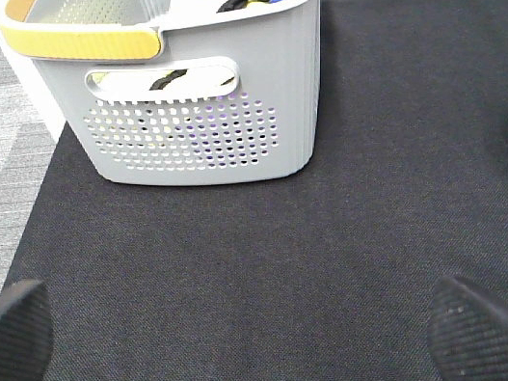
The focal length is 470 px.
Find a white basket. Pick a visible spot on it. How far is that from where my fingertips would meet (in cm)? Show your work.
Where the fingertips would meet: at (239, 311), depth ≈ 12.1 cm
White basket: at (245, 129), depth ≈ 39.5 cm
Ahead = object depth - fingertip depth = 39.5 - 12.1 = 27.4 cm
Right of the fingertips ≈ 0.4 cm
Down from the fingertips ≈ -7.9 cm
Total distance = √(ahead² + right² + down²) = √(27.4² + 0.4² + (-7.9)²) = 28.5 cm
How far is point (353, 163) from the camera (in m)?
0.454
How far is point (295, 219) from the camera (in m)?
0.423
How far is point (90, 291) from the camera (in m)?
0.406
